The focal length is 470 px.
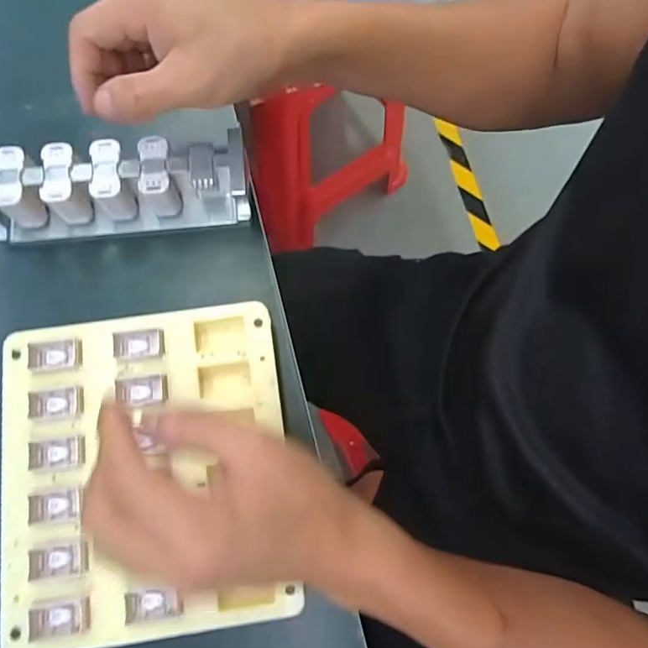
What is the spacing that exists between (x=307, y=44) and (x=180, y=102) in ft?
0.270

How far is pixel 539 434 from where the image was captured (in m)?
0.316

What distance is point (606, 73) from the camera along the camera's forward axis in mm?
320

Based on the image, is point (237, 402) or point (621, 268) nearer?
point (621, 268)

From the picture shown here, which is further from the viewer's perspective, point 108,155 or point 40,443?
point 108,155

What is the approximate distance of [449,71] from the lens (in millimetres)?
327

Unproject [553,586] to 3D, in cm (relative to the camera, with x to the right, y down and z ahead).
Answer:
(13.2, 15.1, 27.0)

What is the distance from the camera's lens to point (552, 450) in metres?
0.308

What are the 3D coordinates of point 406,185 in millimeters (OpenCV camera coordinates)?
(213, -354, 1229)

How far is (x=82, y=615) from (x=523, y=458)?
11.70 inches

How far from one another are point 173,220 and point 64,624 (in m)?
0.274

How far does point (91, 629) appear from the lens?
0.904ft

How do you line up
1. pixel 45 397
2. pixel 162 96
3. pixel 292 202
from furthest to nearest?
pixel 292 202, pixel 45 397, pixel 162 96

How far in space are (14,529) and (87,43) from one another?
29.1cm

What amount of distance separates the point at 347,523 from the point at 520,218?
3.529ft

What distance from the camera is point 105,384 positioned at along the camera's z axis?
0.311 m

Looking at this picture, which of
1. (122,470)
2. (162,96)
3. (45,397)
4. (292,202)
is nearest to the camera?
(122,470)

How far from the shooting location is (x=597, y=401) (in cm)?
28.2

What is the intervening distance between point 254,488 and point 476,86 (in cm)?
30.8

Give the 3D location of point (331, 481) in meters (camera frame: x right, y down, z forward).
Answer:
(0.003, 0.076, 0.226)

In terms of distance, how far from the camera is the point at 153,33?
0.265m

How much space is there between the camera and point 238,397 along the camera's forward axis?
315 mm

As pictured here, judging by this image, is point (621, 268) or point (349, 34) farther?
point (349, 34)
